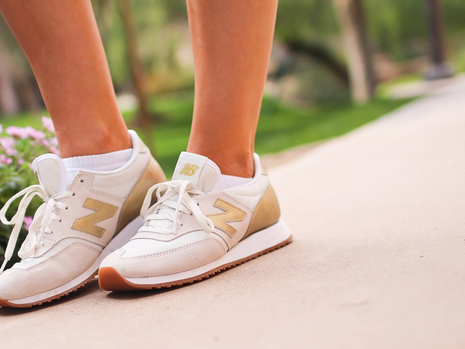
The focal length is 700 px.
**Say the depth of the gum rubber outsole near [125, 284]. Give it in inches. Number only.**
32.3

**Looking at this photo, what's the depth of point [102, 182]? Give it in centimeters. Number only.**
89.9

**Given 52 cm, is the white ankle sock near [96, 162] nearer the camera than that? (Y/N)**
N

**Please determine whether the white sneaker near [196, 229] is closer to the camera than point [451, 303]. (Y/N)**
N

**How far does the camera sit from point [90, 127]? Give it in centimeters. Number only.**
91.4

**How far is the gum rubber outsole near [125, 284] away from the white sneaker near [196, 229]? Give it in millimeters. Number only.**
120

